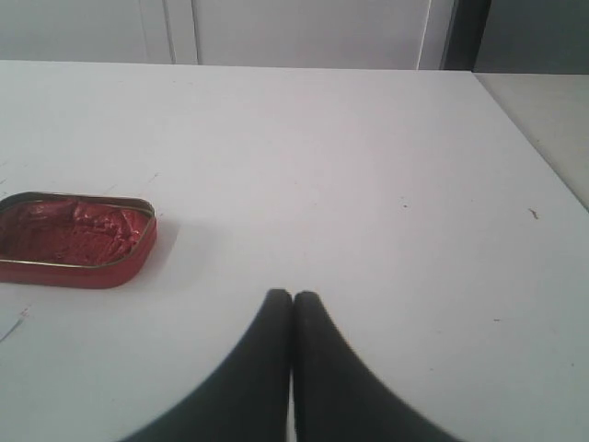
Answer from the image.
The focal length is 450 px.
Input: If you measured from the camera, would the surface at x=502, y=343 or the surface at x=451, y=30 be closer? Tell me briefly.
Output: The surface at x=502, y=343, it seems.
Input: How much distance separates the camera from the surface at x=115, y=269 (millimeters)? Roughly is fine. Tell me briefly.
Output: Maybe 235 mm.
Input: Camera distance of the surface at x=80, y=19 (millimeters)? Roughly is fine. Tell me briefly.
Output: Maybe 591 mm.
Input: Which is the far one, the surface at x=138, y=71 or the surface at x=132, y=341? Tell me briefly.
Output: The surface at x=138, y=71, it's more distant.
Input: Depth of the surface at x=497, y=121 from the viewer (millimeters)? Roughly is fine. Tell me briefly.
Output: Somewhere near 416 mm.
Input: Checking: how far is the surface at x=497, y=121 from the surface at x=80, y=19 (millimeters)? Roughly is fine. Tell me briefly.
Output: roughly 519 mm
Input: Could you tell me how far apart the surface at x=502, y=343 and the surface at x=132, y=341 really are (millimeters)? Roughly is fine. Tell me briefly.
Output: Best guess: 175 mm.
